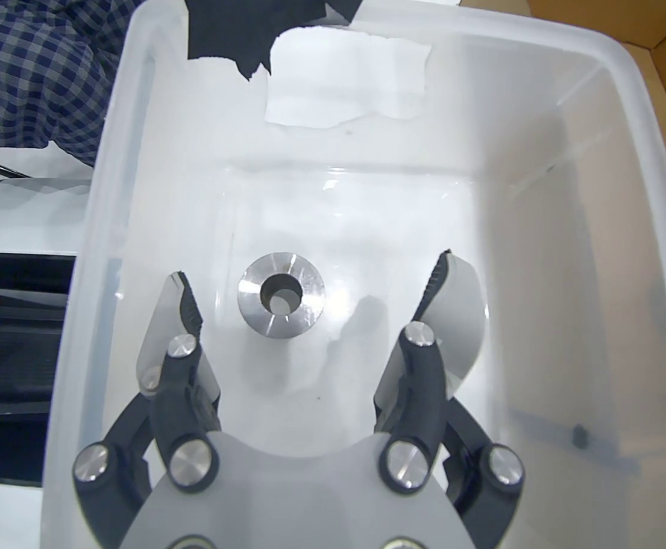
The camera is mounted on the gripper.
When the metal bushing @ (283, 297) and the surface at (326, 402) are compared by distance to the camera, the closer is the metal bushing @ (283, 297).
The surface at (166, 109) sits 110 millimeters from the camera.
Looking through the camera, the surface at (223, 316) is about 168 millimeters away.
The camera's distance to the surface at (491, 272) is greater than its distance to the surface at (524, 121) by 35 millimeters.
When the surface at (269, 296) and the surface at (19, 464) are compared by camera distance, the farther is the surface at (19, 464).
